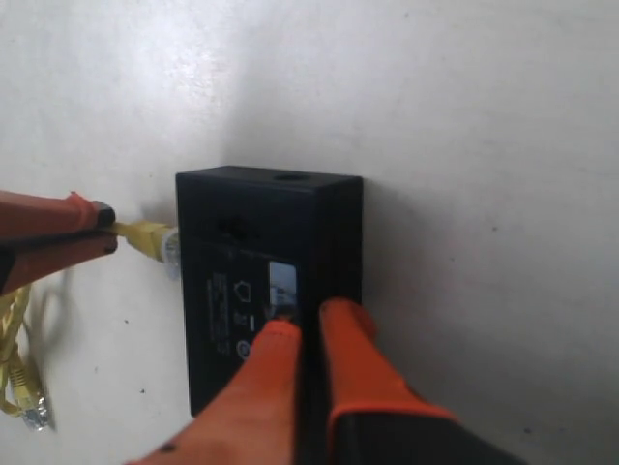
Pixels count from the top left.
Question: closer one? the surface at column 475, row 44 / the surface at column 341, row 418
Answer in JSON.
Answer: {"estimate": "surface at column 341, row 418"}

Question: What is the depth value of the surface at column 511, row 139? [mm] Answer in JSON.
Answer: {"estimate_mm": 99}

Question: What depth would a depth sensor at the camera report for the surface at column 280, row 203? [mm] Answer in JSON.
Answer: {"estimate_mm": 106}

